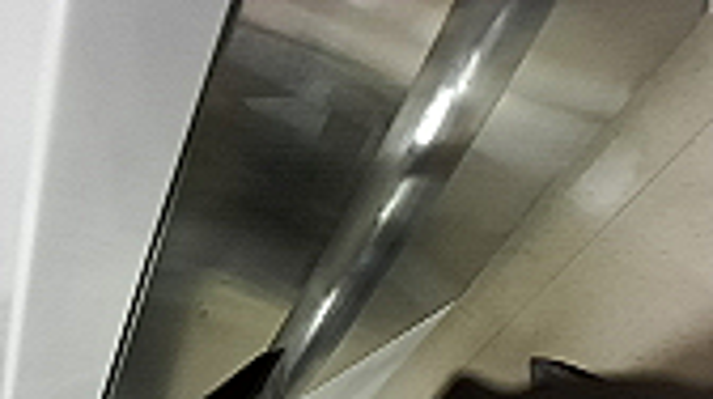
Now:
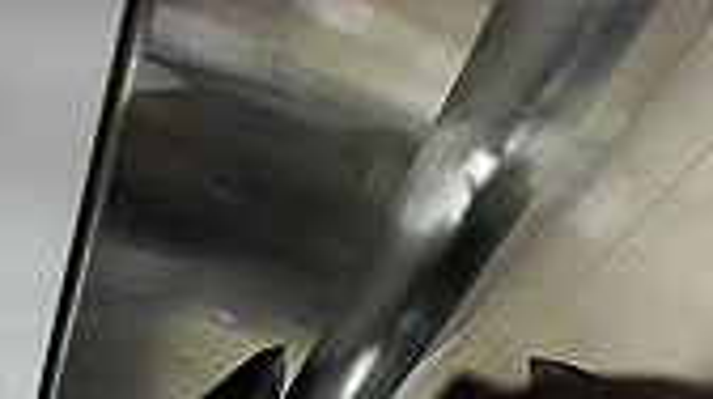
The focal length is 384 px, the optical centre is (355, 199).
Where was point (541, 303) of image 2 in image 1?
[533, 275]
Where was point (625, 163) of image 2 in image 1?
[622, 144]
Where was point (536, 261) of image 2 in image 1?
[531, 235]
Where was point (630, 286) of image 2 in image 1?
[618, 261]
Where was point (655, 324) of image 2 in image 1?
[639, 297]
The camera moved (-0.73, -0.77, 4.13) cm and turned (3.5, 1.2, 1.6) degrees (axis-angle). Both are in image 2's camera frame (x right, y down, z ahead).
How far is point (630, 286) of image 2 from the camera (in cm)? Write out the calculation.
In image 1: (618, 261)
Lens distortion: small
Without the rotation = (618, 261) rotated by (-3.5, -1.2, -1.6) degrees = (611, 277)
Disparity in x = 611 - 630 = -19 px
Pixels from centre = 611 - 355 = 256 px
Depth = (focal length * move right - pixels from centre * move ahead) / disparity = (384 * (-0.73) - 256 * 4.13) / (-19) = (-280.32 - 1057.28) / (-19) = -1337.6 / (-19) = 70.4 cm
